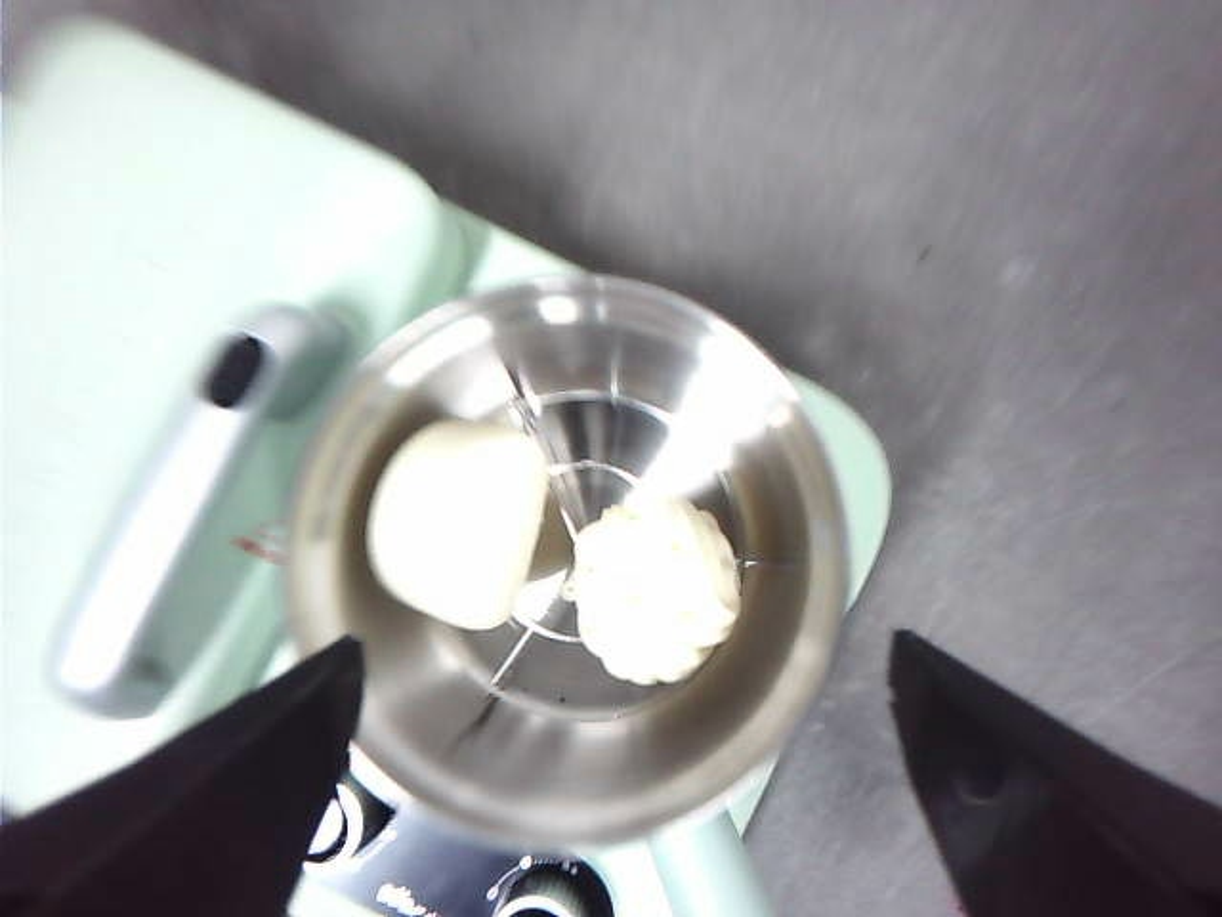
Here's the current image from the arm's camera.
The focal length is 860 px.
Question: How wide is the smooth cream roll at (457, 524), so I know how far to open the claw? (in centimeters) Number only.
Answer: 5.1

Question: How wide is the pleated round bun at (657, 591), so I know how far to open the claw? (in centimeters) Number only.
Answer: 4.9

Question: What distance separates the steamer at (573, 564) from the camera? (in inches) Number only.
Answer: 11.0

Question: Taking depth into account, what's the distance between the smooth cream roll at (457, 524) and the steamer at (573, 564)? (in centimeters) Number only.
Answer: 4.4

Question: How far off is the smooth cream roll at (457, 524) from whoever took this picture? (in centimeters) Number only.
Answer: 25.5

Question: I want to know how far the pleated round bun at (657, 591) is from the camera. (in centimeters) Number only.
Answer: 25.0

